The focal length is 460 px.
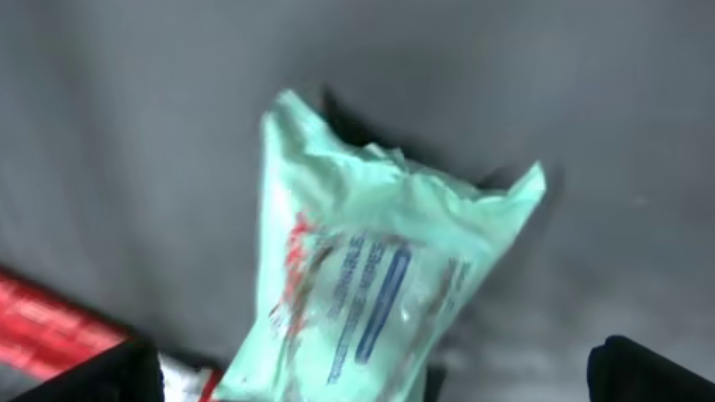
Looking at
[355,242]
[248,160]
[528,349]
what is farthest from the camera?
[528,349]

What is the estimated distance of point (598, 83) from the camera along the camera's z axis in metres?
0.122

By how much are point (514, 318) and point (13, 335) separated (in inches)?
7.50

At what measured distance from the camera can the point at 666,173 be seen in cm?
13.3

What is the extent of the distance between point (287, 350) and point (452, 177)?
0.073 m

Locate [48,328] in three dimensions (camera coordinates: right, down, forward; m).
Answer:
(-0.120, 0.049, 0.183)

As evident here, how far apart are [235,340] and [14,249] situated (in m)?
0.092

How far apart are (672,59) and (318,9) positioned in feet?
0.314

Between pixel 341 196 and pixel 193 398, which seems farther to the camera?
pixel 193 398

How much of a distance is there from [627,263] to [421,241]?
77 millimetres

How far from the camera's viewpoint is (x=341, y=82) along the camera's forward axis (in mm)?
132

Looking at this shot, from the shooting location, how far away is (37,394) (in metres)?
0.069

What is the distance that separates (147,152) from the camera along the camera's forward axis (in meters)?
0.153

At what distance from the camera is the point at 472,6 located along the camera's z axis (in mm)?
117

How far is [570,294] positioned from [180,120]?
0.475 feet

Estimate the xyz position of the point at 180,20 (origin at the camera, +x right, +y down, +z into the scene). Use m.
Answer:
(-0.049, -0.050, 0.129)

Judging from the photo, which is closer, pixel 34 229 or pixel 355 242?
pixel 355 242

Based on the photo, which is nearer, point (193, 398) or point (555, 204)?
point (555, 204)

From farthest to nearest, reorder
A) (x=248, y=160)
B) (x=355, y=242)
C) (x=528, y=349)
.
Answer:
1. (x=528, y=349)
2. (x=248, y=160)
3. (x=355, y=242)

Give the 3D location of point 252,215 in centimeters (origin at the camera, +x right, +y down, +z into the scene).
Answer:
(-3.6, 0.5, 16.0)

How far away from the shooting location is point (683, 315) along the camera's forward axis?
159mm

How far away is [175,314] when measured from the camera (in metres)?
0.189

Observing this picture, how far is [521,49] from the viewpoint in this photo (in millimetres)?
121
